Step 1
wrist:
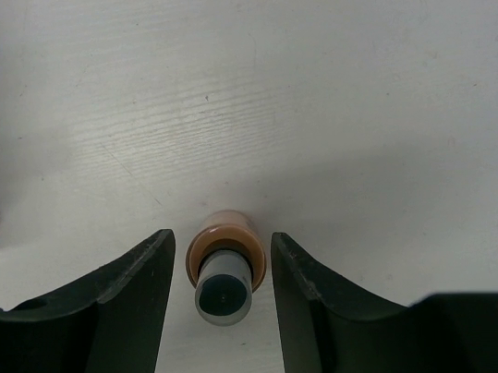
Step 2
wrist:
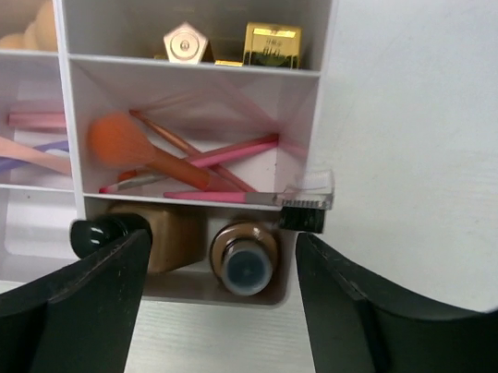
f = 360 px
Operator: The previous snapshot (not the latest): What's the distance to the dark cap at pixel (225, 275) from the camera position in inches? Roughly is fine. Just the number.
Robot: 5
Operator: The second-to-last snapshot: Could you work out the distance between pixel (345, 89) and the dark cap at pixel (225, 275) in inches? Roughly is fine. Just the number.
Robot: 5
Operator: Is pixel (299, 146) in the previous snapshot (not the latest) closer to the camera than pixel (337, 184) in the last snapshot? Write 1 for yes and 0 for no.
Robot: 1
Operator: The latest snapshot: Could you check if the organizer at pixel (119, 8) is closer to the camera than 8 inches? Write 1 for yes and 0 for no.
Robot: 1
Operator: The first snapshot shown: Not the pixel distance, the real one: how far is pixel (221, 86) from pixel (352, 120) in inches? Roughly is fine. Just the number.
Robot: 3
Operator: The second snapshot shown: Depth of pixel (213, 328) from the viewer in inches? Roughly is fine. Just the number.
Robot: 9
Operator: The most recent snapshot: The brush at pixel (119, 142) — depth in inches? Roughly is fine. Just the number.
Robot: 6
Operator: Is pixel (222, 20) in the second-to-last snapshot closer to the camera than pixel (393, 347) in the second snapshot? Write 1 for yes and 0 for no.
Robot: 0
